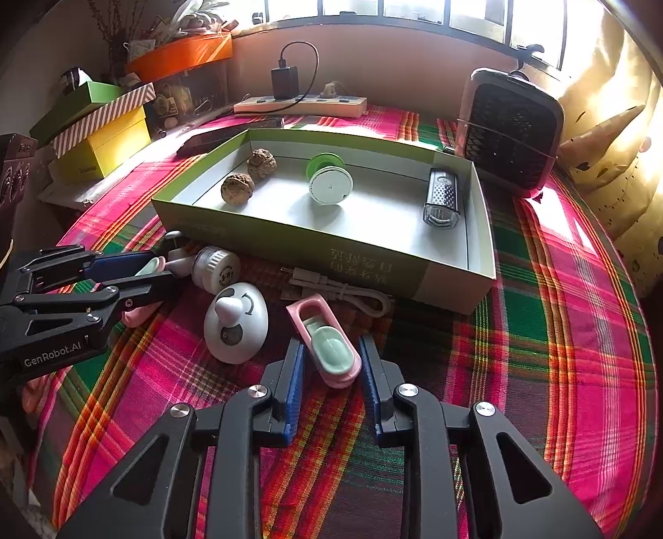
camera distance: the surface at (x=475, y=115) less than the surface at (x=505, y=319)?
nope
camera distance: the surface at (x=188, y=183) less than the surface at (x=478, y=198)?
nope
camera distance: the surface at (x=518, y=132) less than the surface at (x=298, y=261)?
nope
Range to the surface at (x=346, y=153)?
0.238 m
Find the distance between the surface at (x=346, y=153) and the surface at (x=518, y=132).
0.184 m
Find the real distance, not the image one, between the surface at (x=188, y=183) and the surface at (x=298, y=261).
0.138 m
